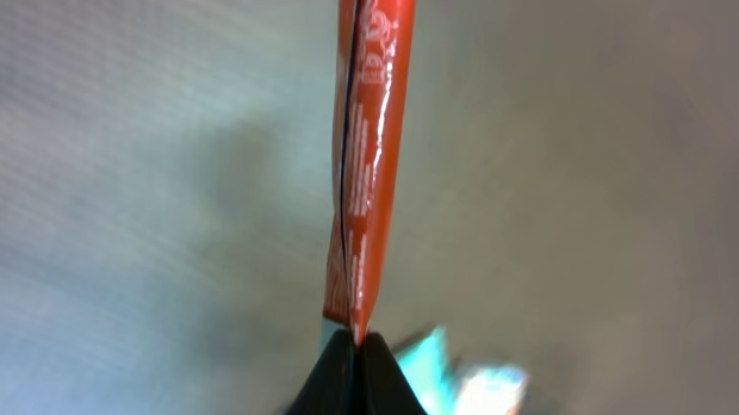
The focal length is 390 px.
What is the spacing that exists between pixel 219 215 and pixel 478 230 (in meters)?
0.190

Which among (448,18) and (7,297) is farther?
(448,18)

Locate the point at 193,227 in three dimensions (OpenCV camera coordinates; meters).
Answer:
(-0.111, 0.012, 0.242)

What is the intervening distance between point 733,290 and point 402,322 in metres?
0.367

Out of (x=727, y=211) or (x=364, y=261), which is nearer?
(x=364, y=261)

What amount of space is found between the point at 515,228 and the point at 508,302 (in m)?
0.062

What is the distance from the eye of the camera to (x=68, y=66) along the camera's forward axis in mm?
212

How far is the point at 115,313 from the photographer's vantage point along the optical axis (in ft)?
0.768

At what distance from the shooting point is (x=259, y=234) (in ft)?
0.835

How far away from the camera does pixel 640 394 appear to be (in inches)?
15.00

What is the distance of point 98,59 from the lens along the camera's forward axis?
0.216 m

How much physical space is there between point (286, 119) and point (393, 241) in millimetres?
113

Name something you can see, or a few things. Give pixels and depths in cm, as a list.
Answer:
- thin red packet (366, 162): 8.6 cm

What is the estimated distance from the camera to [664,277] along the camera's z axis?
1.217ft

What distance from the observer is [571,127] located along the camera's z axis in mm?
318

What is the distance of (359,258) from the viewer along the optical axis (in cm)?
8.7

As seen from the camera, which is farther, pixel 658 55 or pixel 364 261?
pixel 658 55

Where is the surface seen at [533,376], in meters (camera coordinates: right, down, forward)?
(0.143, 0.147, 0.338)
